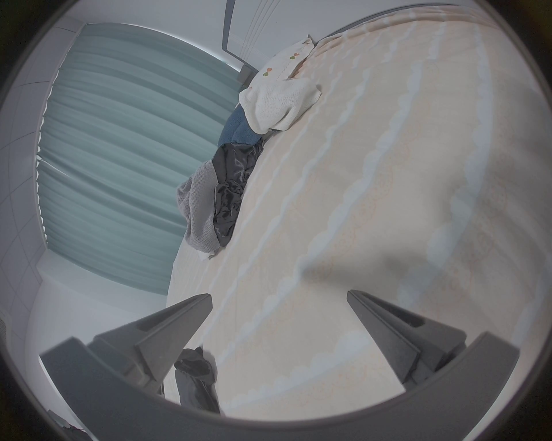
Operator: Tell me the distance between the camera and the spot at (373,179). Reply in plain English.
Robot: Estimated at 106 millimeters.
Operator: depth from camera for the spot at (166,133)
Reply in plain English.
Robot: The spot at (166,133) sits about 1044 millimeters away.
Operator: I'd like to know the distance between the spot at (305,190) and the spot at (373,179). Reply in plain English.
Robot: roughly 78 millimeters
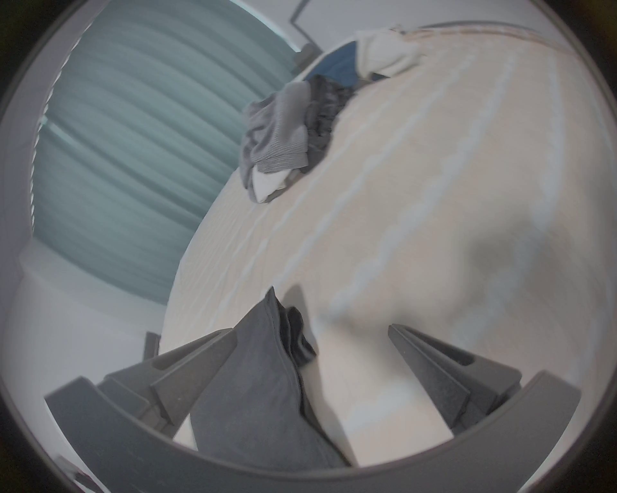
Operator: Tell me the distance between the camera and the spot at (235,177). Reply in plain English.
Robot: Estimated at 855 millimeters.
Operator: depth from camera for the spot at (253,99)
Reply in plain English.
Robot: The spot at (253,99) sits about 998 millimeters away.
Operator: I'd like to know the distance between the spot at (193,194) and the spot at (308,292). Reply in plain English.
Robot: roughly 1642 millimeters
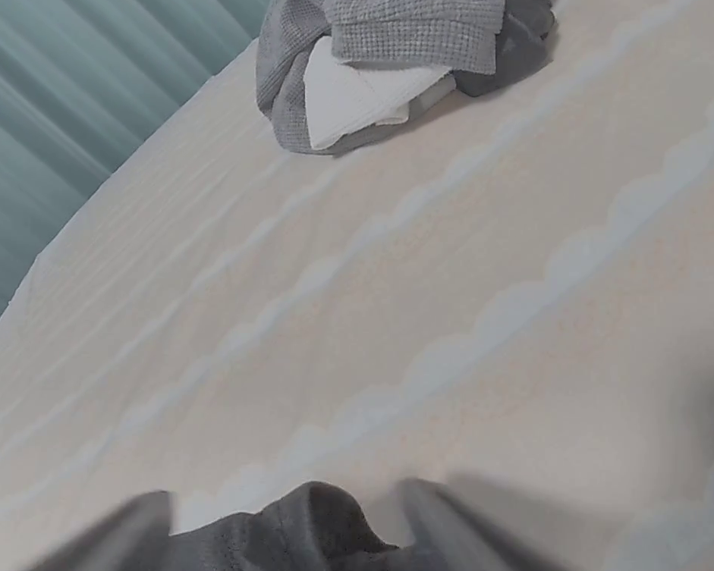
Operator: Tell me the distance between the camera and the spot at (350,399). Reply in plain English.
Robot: Estimated at 135 millimeters.
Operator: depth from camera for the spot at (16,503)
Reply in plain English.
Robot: The spot at (16,503) sits about 216 millimeters away.
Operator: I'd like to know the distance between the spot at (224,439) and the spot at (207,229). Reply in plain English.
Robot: roughly 192 millimeters
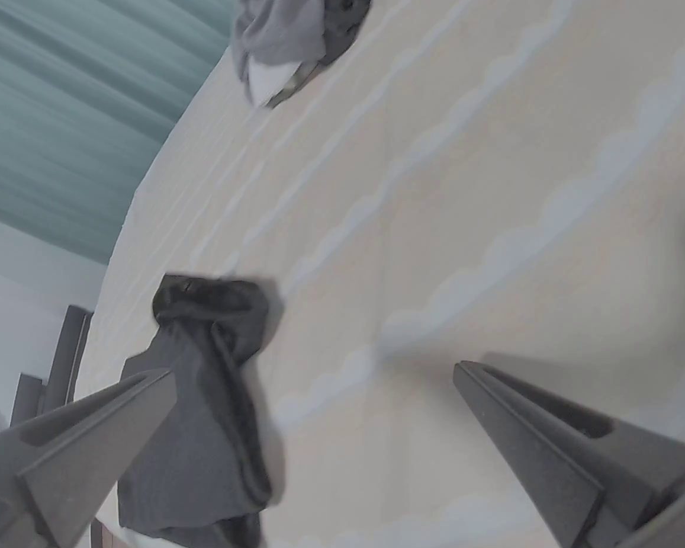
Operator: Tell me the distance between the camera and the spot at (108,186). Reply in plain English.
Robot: Estimated at 1643 millimeters.
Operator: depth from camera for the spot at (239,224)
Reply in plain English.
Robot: The spot at (239,224) sits about 287 millimeters away.
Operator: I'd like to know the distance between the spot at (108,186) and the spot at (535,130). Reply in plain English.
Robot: roughly 2301 millimeters
